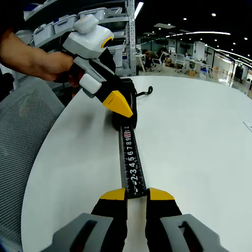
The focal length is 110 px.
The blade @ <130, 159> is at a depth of 13.7 centimetres.
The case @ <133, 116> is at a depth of 19.6 centimetres.
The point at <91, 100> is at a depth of 35.0 centimetres.
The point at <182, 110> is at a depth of 25.6 centimetres.
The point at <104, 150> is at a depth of 17.9 centimetres.
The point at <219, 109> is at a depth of 26.1 centimetres.
